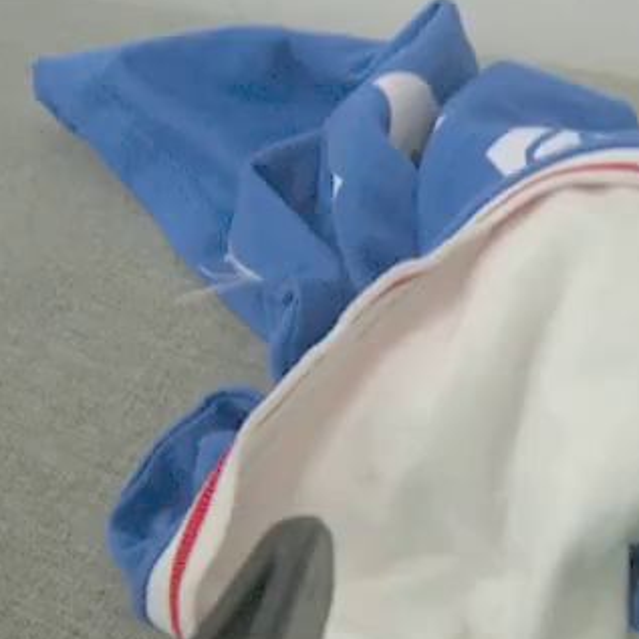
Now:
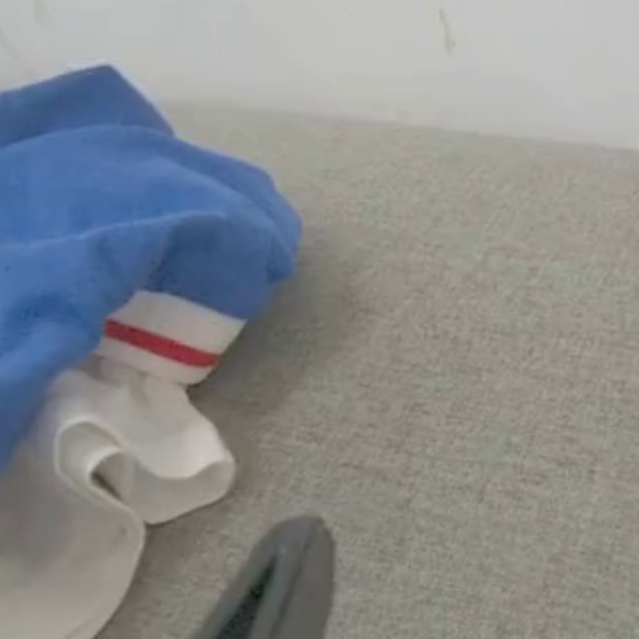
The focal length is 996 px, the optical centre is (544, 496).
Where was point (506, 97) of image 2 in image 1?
out of view
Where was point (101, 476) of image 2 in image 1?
moved
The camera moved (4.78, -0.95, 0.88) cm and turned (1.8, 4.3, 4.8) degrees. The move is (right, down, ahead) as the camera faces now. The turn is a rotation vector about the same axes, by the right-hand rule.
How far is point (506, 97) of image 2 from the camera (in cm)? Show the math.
Same point in image 1: out of view, so can't triangulate
Depth ≈ 48.2 cm
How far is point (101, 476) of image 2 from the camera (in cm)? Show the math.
Same point in image 1: it moved, so can't triangulate
Depth ≈ 21.7 cm
